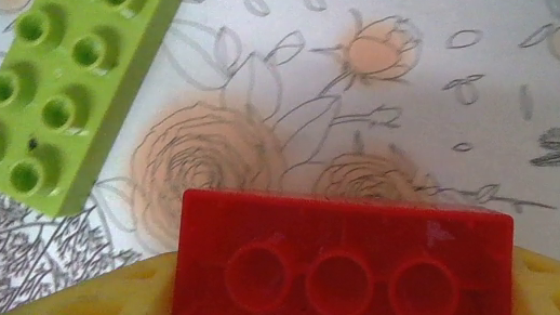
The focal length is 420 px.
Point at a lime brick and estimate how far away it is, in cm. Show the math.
Location: (60, 96)
Opposite edges: (8, 52), (127, 109)
Size in pixels = √((127 - 8)² + (109 - 52)²) = 132 px
True size ≈ 3.2 cm
Depth = focal length · true size / size in pixels = 420 · 3.2 / 132 = 10.2 cm
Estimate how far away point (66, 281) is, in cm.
10.7
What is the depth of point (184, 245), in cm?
7.9
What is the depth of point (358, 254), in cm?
7.3
